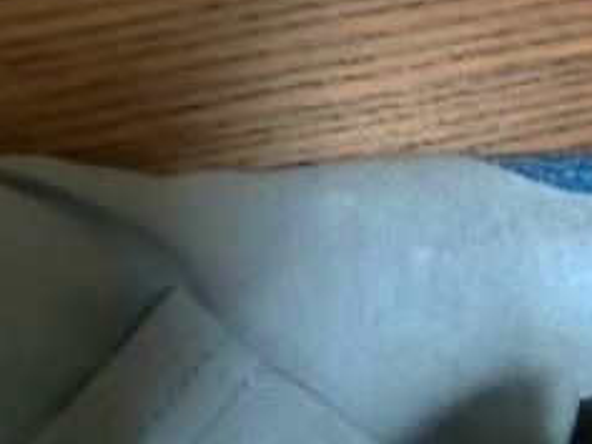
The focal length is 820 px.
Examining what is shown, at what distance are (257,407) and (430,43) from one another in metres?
0.06

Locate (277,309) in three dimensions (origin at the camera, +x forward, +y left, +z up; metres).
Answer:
(0.116, 0.003, -0.012)

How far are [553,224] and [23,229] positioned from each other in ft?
0.25

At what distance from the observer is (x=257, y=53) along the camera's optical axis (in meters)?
0.12

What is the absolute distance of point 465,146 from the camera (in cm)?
12.6

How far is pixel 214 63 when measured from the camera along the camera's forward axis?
12.2 centimetres

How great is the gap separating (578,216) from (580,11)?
0.03m

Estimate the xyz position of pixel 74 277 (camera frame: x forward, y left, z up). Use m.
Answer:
(0.113, 0.031, -0.007)

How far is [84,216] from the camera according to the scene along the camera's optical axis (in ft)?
0.38

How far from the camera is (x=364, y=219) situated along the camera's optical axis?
0.12m

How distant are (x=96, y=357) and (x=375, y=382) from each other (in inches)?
1.54

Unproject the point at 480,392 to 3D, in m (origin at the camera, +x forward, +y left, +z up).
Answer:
(0.123, -0.027, -0.024)

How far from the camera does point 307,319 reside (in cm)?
11.6

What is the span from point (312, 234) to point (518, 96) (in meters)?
0.04

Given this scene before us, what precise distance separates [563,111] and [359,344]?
0.05 meters

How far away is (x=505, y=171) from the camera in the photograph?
0.401 ft

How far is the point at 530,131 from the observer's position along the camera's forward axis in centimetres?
12.7

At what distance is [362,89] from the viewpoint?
12.4 centimetres
